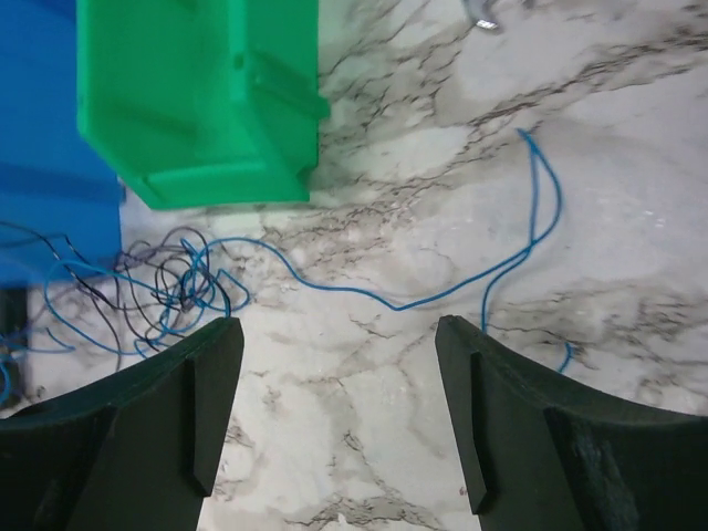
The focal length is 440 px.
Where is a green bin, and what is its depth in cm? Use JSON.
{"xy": [202, 107], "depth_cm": 29.9}
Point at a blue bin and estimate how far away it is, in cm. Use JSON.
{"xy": [58, 188], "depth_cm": 29.7}
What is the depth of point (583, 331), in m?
0.205
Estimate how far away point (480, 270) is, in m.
0.225
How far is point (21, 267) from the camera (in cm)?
27.9
